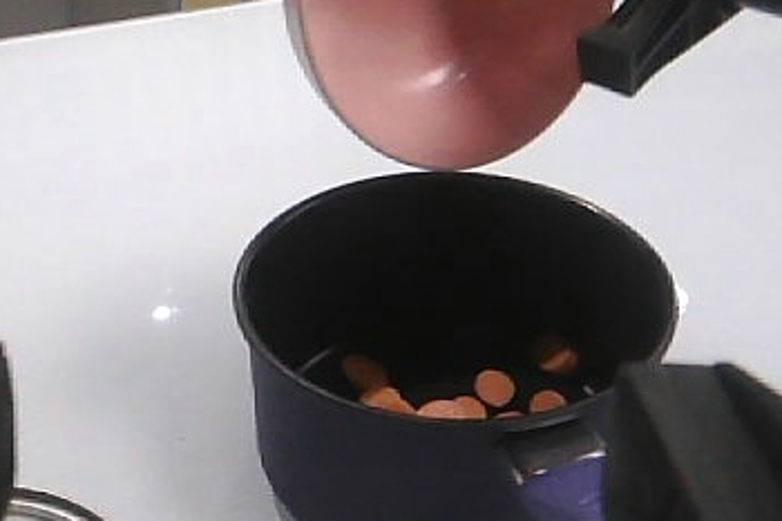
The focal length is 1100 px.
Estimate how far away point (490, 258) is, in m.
0.50
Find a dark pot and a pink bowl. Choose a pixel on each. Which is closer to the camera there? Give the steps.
Dark pot: pixel (436, 273), depth ≈ 51.6 cm
Pink bowl: pixel (441, 5), depth ≈ 43.2 cm
Depths: 43.2 < 51.6
Answer: pink bowl
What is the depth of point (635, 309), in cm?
44.1
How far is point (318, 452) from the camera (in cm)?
39.7
